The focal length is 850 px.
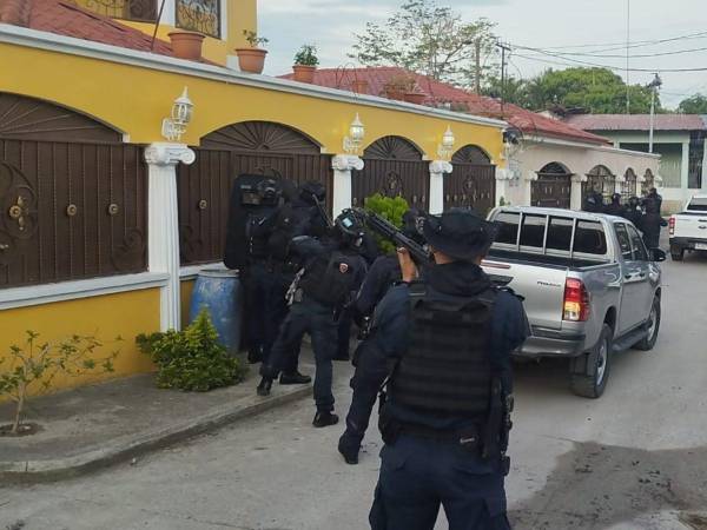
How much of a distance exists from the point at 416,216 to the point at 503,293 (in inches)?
127

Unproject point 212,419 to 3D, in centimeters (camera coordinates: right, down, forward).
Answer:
(-107, 118, 647)

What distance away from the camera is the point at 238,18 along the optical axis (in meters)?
13.6

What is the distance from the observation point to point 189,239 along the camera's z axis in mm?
8781

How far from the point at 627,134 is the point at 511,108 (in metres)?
21.3

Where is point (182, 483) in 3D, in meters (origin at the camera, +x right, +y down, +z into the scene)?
(-1.07, 1.37, 5.32)

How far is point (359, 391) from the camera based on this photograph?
12.3ft

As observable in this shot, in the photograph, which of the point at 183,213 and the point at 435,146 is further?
the point at 435,146

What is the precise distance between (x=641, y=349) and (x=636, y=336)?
91 cm

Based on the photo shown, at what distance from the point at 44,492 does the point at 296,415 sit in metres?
2.30

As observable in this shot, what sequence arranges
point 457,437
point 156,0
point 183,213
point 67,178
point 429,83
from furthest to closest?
point 429,83 > point 156,0 > point 183,213 > point 67,178 > point 457,437

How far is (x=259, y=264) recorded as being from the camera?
317 inches

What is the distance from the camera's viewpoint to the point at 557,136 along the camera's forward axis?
2023 centimetres

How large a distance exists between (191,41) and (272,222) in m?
2.37

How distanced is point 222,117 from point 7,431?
165 inches

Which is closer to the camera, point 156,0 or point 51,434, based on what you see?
point 51,434

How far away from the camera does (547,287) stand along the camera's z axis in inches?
283

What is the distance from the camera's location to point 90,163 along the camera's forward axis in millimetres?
7473

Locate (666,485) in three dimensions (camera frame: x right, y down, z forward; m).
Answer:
(2.03, 1.43, 5.50)

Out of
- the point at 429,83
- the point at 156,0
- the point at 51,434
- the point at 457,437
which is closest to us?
the point at 457,437

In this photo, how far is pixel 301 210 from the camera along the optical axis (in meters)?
7.84

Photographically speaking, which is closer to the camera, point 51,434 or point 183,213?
point 51,434

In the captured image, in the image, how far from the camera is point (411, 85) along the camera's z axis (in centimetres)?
1423
